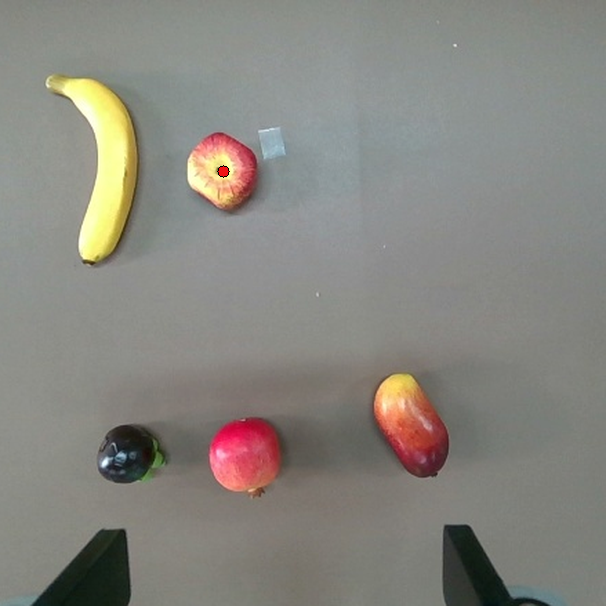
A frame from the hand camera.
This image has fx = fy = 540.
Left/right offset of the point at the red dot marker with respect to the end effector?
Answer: 3.4 inches to the left
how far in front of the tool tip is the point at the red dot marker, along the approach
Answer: 14.5 inches
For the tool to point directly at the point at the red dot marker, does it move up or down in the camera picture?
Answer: up
